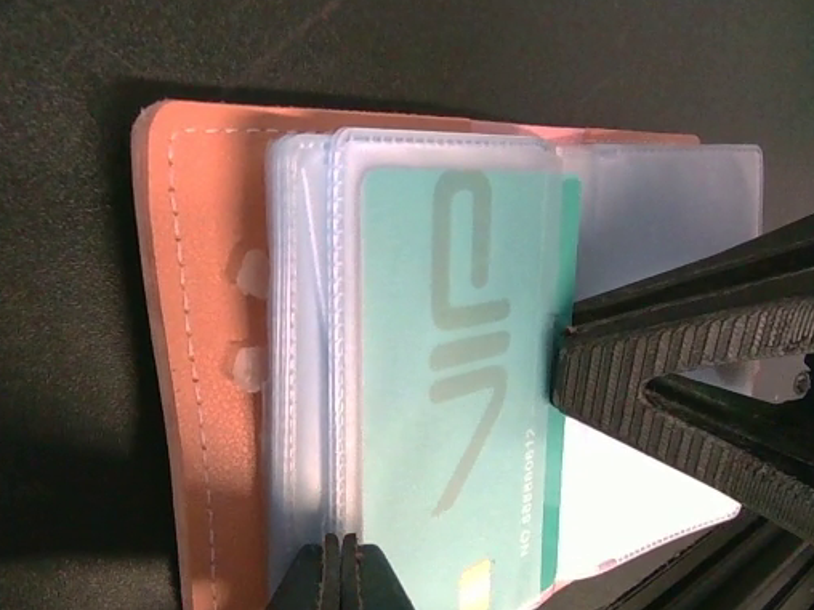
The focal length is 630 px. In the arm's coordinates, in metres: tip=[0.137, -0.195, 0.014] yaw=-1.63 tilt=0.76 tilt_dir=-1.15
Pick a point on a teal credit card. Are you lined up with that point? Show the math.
Teal credit card: pixel (468, 250)
Spot straight below the gripper: (308, 557)
Error right in the image ~ 0.022 m
Error up in the image ~ 0.049 m
Image right, in the arm's axes = (cos(yaw), sin(yaw)) = (cos(-1.63), sin(-1.63)) = (-0.059, -0.998)
Image up, in the arm's axes = (-sin(yaw), cos(yaw)) = (0.998, -0.059)
Move = error right * image right + error up * image up = 0.022 * (-0.059, -0.998) + 0.049 * (0.998, -0.059) = (0.048, -0.025) m
Goal = tip + move = (0.137, -0.195) + (0.048, -0.025) = (0.185, -0.220) m
Distance to move = sqrt(0.048**2 + (-0.025)**2) = 0.054 m
Lined up (within 0.02 m)? 0.054 >= 0.02, so no
